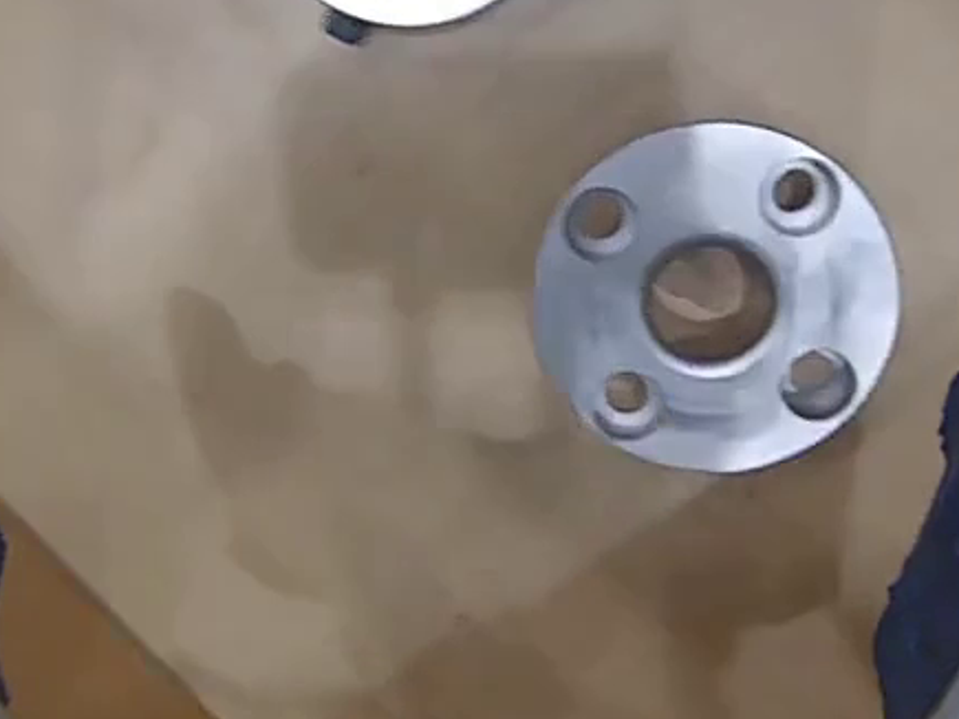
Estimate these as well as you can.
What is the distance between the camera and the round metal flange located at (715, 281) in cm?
17.2
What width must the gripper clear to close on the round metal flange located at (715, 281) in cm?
5.6
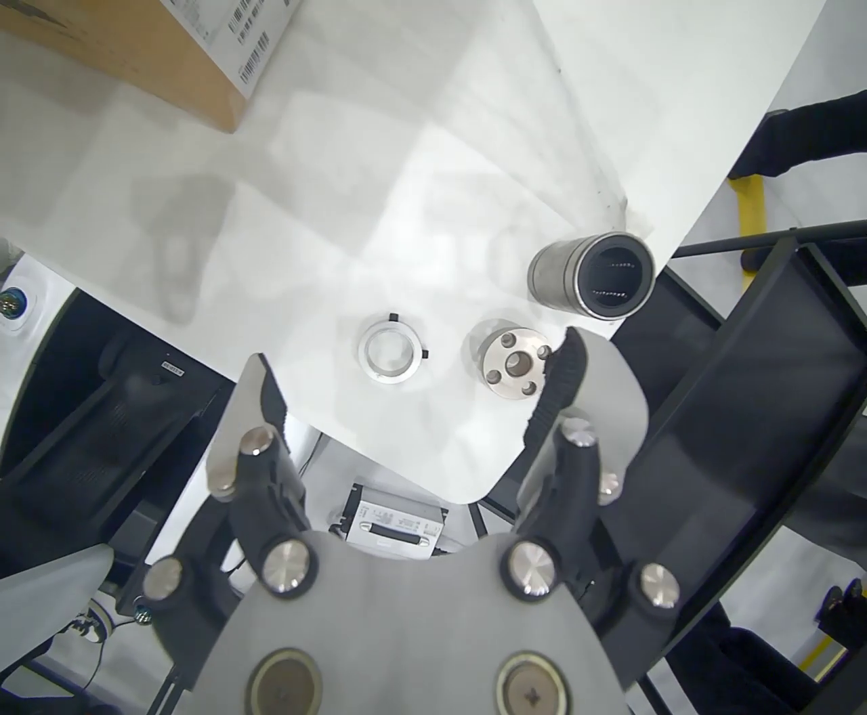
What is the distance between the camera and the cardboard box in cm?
15.6
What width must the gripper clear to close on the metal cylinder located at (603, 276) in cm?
4.9
